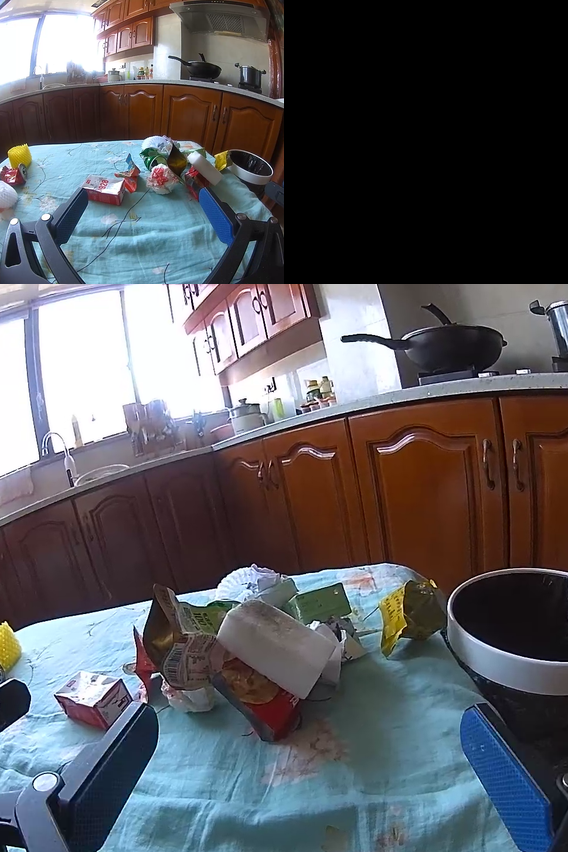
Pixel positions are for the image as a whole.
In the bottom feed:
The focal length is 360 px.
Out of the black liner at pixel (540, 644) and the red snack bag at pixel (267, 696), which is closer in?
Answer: That would be the red snack bag.
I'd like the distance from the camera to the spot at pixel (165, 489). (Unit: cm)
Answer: It's roughly 164.3 cm from the lens.
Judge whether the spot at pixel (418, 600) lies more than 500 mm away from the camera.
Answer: No
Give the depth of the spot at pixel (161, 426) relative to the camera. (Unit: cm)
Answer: Roughly 187.8 cm from the viewpoint.
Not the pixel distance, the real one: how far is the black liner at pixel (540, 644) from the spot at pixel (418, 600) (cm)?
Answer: ~21.2 cm
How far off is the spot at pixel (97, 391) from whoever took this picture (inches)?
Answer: Maybe 72.7 in.
